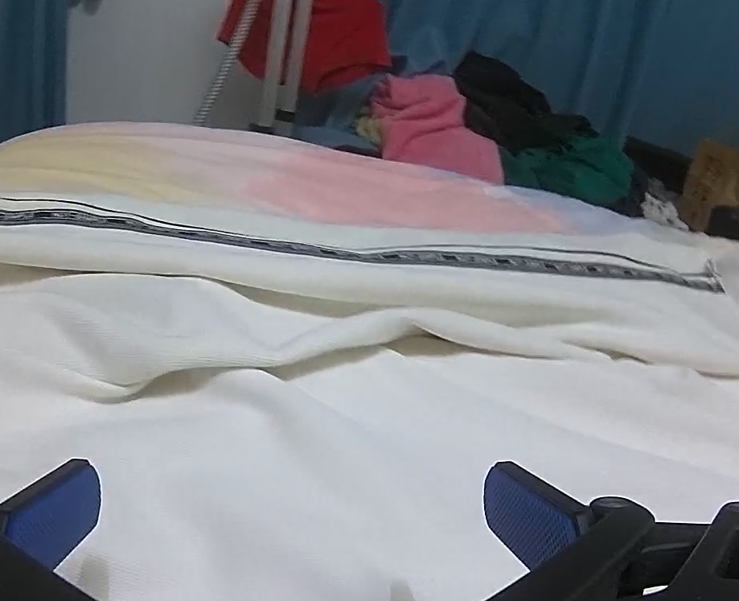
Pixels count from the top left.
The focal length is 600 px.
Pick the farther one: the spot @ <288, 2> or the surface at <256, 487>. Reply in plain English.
Comparing how far the spot @ <288, 2> and the surface at <256, 487> are from the camera, the farther is the spot @ <288, 2>.

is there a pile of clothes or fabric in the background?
yes, there is

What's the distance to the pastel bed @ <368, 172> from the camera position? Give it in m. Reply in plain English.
Measured from the camera, the pastel bed @ <368, 172> is 0.649 m away.

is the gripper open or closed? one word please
open

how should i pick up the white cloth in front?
pinch a raised fold gently and lift slowly so it doesn't snag or drag the cover below.

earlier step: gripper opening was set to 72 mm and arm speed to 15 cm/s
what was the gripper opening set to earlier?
the gripper opening was set to 72 mm.

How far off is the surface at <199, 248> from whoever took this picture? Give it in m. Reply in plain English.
As far as I can tell, the surface at <199, 248> is 0.377 m from the camera.

